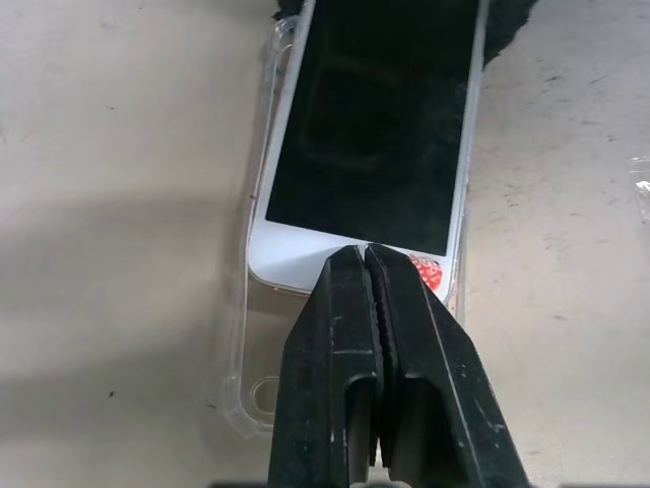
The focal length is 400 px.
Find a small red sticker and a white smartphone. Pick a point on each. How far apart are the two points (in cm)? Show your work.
Small red sticker: pixel (430, 269), depth ≈ 10.5 cm
White smartphone: pixel (367, 165), depth ≈ 11.0 cm
Offset across the image ≈ 3.3 cm
Depth offset = 11.0 − 10.5 = 0.5 cm
Distance = √(offset across the image² + depth offset²) = √(3.3² + 0.5²) = 3.3 cm
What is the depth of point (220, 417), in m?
0.097
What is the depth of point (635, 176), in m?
0.128
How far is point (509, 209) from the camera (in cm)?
11.9
